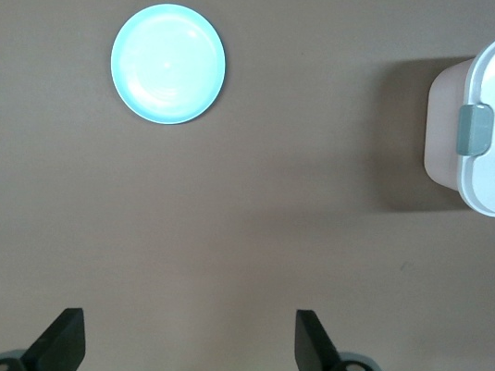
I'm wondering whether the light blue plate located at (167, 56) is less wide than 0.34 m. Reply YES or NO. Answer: YES
